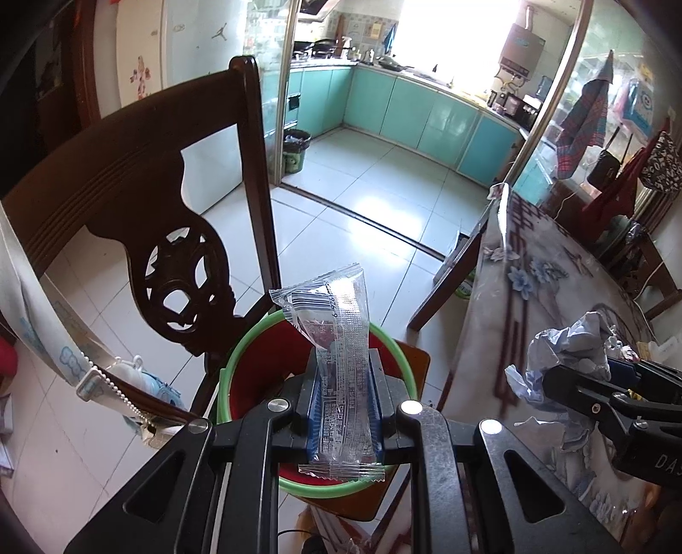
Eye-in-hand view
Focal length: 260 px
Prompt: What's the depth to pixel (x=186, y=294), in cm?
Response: It's roughly 32.4cm from the lens.

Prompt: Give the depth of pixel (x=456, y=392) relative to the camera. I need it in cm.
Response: Around 26.3cm.

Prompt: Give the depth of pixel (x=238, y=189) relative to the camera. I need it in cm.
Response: It's roughly 155.3cm from the lens.

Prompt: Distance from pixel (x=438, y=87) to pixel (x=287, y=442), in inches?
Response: My estimate is 105.4in.

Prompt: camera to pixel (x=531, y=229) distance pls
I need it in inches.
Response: Somewhere near 18.9in.

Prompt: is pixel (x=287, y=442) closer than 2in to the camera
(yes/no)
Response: no

